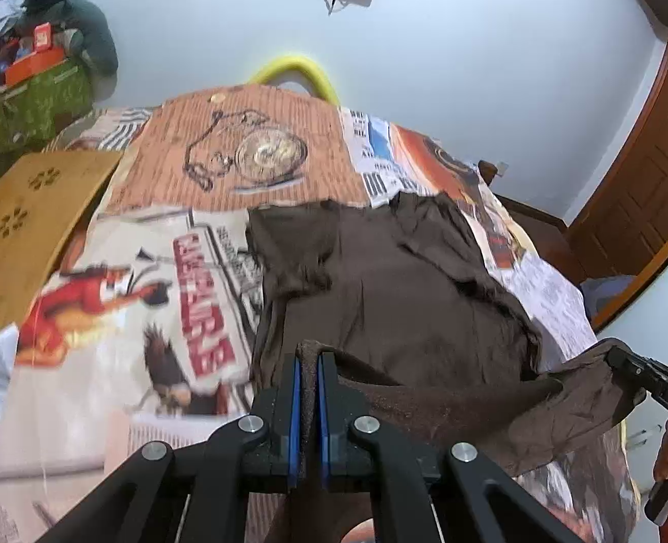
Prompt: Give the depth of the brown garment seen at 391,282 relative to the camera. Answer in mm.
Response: It's roughly 316 mm from the lens.

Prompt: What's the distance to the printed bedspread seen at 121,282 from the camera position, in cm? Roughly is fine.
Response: Maybe 28 cm.

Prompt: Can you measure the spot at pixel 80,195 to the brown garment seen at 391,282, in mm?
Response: Roughly 547 mm.

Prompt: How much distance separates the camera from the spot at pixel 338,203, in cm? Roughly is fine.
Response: The depth is 42 cm.

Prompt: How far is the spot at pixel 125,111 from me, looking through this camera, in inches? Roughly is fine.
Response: It's 27 in away.

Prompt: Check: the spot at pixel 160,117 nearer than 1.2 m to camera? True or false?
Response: True

